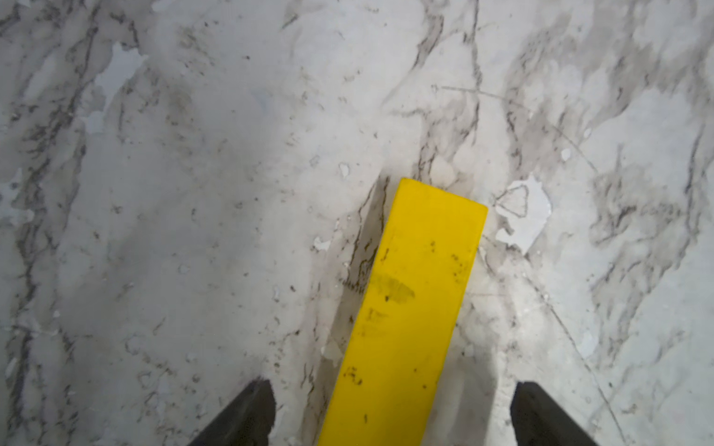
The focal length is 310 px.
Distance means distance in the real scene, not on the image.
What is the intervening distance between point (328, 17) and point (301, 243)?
7.9 cm

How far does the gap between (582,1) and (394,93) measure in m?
0.081

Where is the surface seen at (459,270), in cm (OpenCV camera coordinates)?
(3.3, 1.4, 9.6)

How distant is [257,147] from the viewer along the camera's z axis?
0.117 metres

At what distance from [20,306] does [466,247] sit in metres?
0.151

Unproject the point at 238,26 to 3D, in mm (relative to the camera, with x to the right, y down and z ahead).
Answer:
(-43, -68, 120)

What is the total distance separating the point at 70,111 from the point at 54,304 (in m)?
0.063

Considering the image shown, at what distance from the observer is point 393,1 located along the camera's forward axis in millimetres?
116

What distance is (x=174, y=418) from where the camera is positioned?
0.378 ft

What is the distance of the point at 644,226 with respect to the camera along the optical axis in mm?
106

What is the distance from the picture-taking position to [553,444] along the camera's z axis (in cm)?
6.5

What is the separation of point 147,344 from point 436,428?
0.339 ft

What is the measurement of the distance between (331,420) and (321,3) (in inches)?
5.28

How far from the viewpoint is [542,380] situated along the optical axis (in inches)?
4.20

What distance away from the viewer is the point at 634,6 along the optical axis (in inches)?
4.32

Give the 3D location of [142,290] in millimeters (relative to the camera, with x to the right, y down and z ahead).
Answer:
(-73, 22, 118)

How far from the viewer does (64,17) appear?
0.124 metres

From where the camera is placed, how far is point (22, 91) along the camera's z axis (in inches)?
4.89
